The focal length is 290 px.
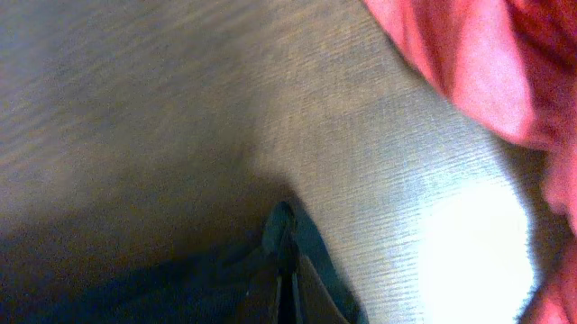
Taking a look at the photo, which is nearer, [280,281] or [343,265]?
[280,281]

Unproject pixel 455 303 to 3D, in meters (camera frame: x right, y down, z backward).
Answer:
(0.081, 0.068, -0.138)

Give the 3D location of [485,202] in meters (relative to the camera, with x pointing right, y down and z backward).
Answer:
(0.087, 0.018, -0.126)

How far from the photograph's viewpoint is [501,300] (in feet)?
0.437

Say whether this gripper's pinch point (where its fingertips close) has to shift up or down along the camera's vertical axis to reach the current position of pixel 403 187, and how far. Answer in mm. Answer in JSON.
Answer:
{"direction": "up", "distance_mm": 23}

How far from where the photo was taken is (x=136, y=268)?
16.8cm

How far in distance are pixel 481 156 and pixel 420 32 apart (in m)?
0.058

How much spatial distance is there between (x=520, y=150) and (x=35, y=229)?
0.261 meters

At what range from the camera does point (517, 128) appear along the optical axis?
10.5 cm

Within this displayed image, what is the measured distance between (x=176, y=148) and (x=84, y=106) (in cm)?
5.6

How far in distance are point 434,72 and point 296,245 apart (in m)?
0.096

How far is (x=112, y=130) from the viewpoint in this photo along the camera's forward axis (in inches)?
6.05

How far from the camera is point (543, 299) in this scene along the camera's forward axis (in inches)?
5.09

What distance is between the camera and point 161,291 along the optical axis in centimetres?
16.4

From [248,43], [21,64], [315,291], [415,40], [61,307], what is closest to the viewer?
[315,291]

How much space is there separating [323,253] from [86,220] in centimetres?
13.7

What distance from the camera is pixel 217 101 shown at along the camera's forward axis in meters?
0.140

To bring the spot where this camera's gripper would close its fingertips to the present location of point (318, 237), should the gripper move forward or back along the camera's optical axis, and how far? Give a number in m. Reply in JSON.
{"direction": "forward", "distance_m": 0.049}

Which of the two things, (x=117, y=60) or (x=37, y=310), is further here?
(x=37, y=310)

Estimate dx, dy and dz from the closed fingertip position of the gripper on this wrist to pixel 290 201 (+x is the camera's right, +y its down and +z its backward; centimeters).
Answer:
(0.3, -1.5, -4.8)

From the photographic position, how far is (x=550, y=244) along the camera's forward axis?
0.409 ft

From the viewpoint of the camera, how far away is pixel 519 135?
0.350 feet

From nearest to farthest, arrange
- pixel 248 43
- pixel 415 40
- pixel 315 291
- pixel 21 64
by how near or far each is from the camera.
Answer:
1. pixel 315 291
2. pixel 415 40
3. pixel 248 43
4. pixel 21 64

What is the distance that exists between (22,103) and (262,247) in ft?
0.508

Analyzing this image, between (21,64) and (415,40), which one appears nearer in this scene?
(415,40)

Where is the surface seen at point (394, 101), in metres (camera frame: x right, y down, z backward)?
(0.047, -0.026, -0.125)

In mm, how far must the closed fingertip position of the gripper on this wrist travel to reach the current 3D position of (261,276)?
22
